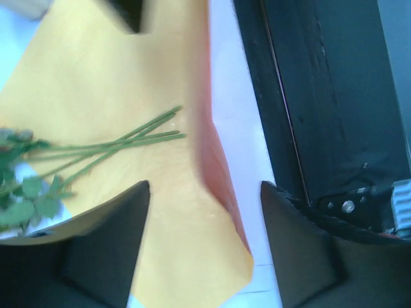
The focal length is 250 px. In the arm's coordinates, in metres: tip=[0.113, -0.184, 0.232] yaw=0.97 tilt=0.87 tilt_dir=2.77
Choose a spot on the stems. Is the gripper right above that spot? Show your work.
Stems: at (128, 144)
Going straight down, the gripper lands at: (247, 162)
Gap right in the picture ≈ -0.187 m
Gap up in the picture ≈ 0.027 m
Picture right, in the arm's axes = (cos(yaw), sin(yaw)) = (cos(0.97), sin(0.97)) = (0.565, 0.825)
Picture up, in the arm's axes = (-sin(yaw), cos(yaw)) = (-0.825, 0.565)
Move = gap right × picture right + gap up × picture up = -0.187 × (0.565, 0.825) + 0.027 × (-0.825, 0.565) = (-0.128, -0.139) m
Goal = tip + move = (0.113, -0.184) + (-0.128, -0.139) = (-0.015, -0.323) m
Distance to move = √((-0.128)² + (-0.139)²) = 0.189 m
Lined up (within 0.02 m)? 0.189 ≥ 0.02, so no
